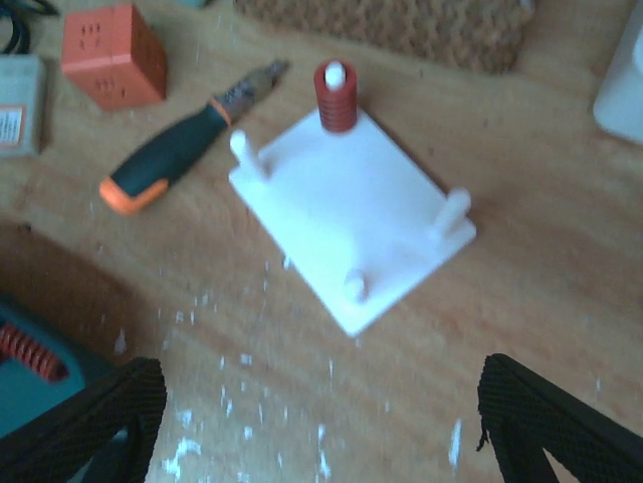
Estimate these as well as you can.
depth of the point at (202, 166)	13.2 inches
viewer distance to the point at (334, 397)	10.8 inches
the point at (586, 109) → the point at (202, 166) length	12.8 inches
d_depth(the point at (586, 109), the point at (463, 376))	1.8 inches
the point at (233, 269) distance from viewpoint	12.1 inches
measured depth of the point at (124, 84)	12.9 inches
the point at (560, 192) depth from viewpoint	11.9 inches
